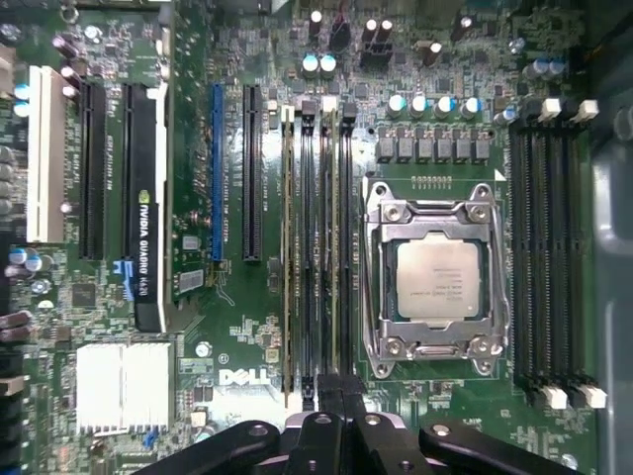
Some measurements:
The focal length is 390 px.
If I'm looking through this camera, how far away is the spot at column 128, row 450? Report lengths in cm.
I'd estimate 19.9 centimetres.

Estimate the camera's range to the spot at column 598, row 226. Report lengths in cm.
The camera is 21.3 centimetres from the spot at column 598, row 226.

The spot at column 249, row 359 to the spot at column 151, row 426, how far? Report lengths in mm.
58 millimetres

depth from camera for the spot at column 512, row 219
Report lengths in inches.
8.4 inches or so.

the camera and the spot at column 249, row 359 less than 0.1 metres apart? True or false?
false

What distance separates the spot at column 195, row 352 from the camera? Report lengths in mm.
The camera is 202 millimetres from the spot at column 195, row 352.

